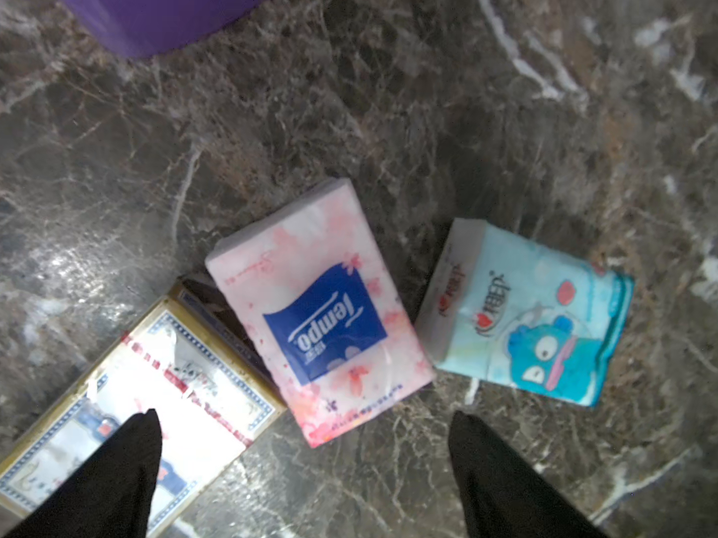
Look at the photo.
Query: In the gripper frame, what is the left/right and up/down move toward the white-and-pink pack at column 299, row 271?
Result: 0.4 cm left; 3.4 cm up
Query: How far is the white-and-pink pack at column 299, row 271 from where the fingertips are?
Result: 4.3 cm
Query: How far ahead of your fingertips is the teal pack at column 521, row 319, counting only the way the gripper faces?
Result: 3.2 cm
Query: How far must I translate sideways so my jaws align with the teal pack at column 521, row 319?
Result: 7.4 cm right
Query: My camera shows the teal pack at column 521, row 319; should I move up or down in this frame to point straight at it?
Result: up
